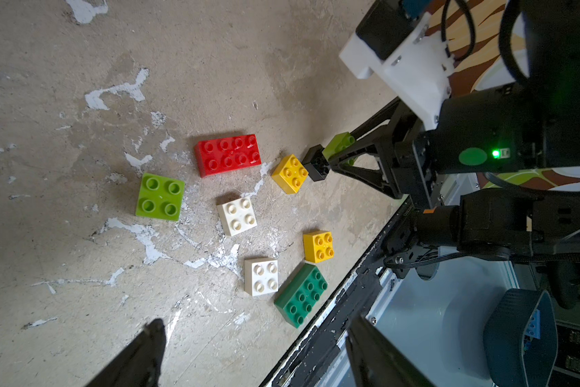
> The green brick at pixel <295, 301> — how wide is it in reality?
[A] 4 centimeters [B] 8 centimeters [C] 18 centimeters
A
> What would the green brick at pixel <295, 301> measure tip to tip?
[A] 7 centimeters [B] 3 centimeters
A
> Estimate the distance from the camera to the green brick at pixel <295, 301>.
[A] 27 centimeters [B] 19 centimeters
A
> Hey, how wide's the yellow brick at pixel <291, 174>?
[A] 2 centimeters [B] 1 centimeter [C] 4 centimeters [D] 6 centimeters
C
